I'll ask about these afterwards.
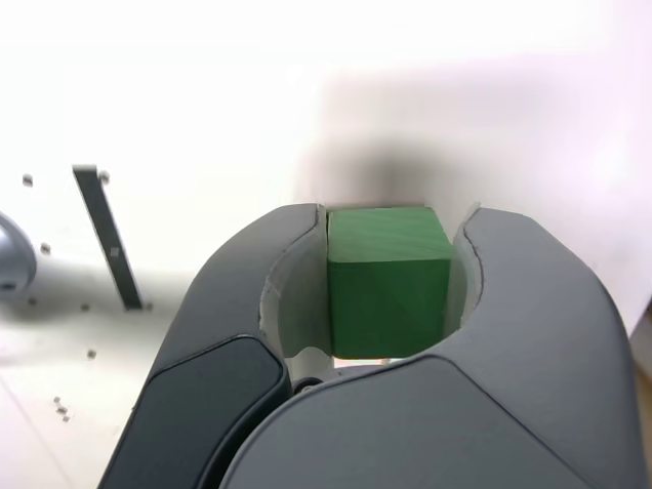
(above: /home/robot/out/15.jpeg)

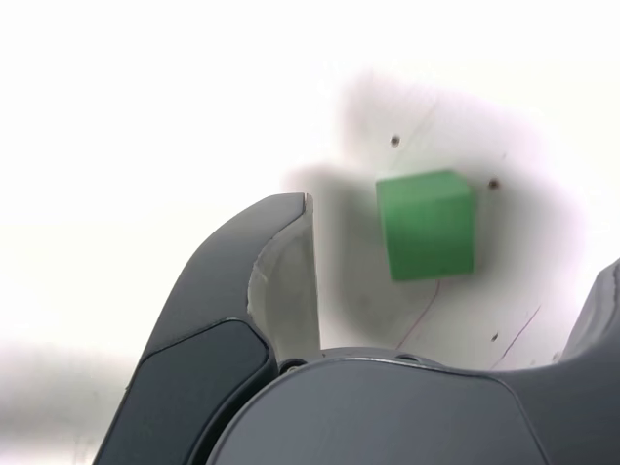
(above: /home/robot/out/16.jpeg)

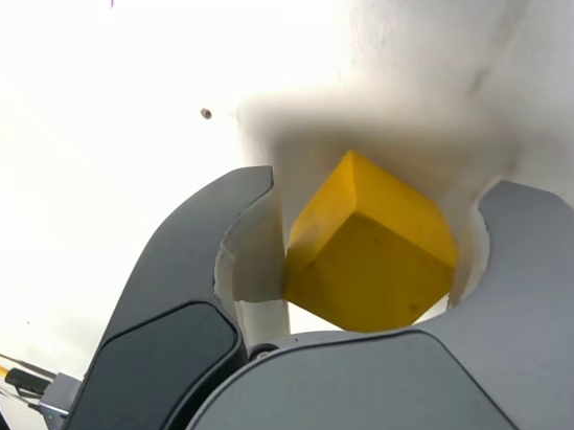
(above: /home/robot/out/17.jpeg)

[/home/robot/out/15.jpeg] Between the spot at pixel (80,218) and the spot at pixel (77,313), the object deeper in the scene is the spot at pixel (77,313).
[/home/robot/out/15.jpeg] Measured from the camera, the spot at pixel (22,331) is 41.1 centimeters away.
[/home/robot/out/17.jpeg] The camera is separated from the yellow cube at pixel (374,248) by 11.6 centimeters.
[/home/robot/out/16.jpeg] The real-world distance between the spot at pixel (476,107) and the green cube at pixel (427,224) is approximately 6.5 centimeters.
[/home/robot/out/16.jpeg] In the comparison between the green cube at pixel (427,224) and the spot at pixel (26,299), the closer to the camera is the green cube at pixel (427,224).
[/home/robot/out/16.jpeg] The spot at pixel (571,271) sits 21.6 centimeters from the camera.
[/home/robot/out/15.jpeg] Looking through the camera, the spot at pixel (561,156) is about 31.3 centimeters away.
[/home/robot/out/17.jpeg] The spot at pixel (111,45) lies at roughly 14.8 centimeters from the camera.
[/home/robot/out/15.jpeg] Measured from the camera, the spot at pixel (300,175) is 32.3 centimeters away.
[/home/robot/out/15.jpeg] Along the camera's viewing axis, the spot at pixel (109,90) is 28.8 centimeters out.
